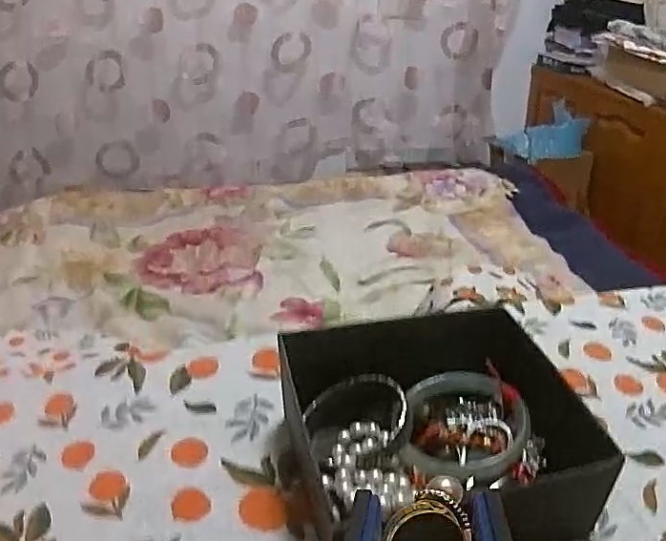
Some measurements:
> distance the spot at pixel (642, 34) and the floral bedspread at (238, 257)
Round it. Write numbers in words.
one hundred forty-eight centimetres
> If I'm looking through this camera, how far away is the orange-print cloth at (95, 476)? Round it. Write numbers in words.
twenty-eight centimetres
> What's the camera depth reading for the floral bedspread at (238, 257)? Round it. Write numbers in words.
one hundred fifteen centimetres
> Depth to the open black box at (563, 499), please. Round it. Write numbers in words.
twenty-two centimetres
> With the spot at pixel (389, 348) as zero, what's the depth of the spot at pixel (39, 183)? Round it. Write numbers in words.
one hundred sixty-three centimetres
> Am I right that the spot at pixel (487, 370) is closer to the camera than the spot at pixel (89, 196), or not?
yes
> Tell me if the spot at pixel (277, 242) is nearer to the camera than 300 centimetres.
yes
